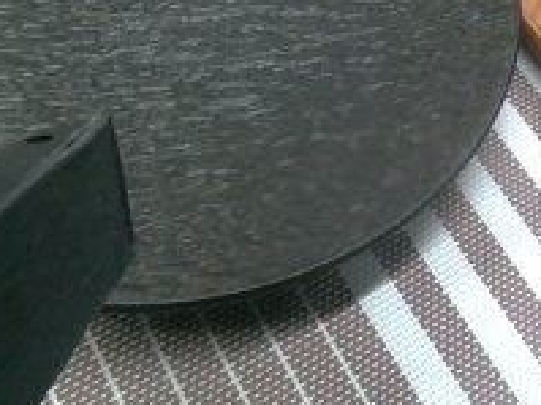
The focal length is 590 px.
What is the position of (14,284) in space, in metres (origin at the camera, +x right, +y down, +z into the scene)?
(-0.027, 0.009, 0.070)

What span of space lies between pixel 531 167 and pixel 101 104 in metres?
0.128

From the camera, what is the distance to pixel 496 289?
6.25 inches

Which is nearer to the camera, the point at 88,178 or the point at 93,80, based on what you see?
the point at 88,178

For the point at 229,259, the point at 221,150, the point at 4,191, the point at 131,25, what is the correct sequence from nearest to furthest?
1. the point at 4,191
2. the point at 229,259
3. the point at 221,150
4. the point at 131,25

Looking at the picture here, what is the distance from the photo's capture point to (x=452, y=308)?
0.157 m

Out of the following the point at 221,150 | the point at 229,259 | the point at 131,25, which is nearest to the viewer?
the point at 229,259

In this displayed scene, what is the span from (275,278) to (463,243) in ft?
0.197

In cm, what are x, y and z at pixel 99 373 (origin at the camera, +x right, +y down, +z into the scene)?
(-4.1, 4.2, 15.5)

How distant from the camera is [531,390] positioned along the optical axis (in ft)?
0.485

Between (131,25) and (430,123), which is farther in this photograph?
(131,25)

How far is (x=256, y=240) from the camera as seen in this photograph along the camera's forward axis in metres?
0.146

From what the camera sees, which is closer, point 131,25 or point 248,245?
point 248,245

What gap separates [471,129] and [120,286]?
96 mm

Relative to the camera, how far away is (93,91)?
17.6 cm

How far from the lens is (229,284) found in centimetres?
13.9

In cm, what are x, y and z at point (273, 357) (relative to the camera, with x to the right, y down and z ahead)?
(0.1, 4.0, 15.5)

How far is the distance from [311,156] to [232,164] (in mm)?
21

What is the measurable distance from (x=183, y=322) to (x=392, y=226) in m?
0.059

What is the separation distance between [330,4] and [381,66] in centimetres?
2.9

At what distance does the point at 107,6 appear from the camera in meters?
0.188

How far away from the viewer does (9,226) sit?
68mm

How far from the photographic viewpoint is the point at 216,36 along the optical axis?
0.182 meters
